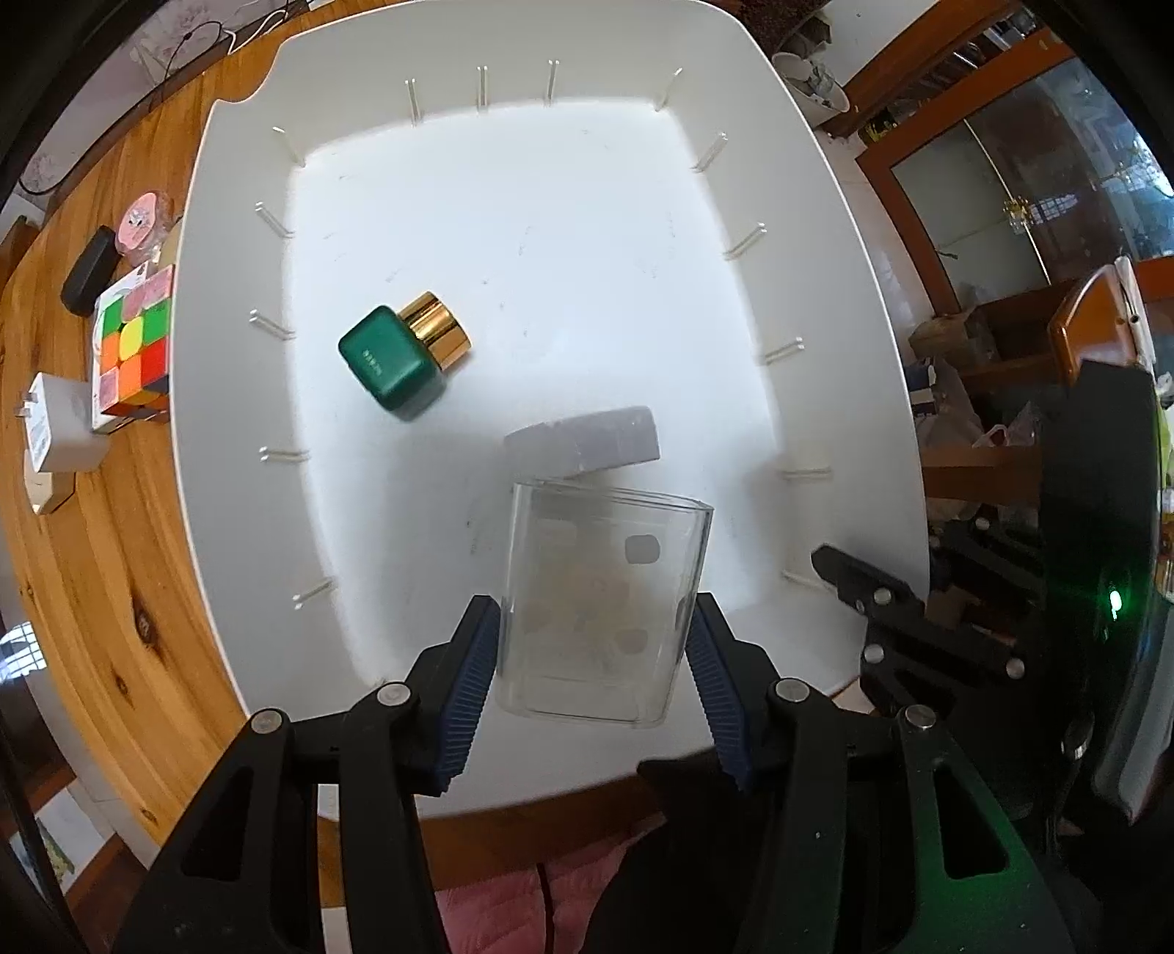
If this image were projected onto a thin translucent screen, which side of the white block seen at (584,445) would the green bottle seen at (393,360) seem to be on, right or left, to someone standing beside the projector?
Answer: left
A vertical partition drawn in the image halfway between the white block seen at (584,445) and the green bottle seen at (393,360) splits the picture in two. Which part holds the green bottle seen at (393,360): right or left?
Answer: left
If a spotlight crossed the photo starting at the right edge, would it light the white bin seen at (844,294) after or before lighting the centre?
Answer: before
